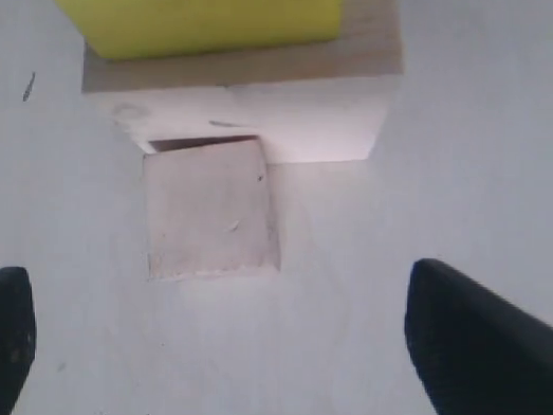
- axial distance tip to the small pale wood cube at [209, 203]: 2 in
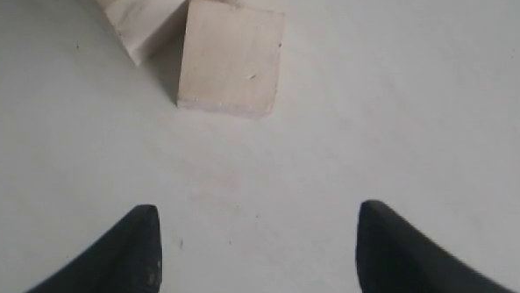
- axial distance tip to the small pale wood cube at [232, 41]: 3 in
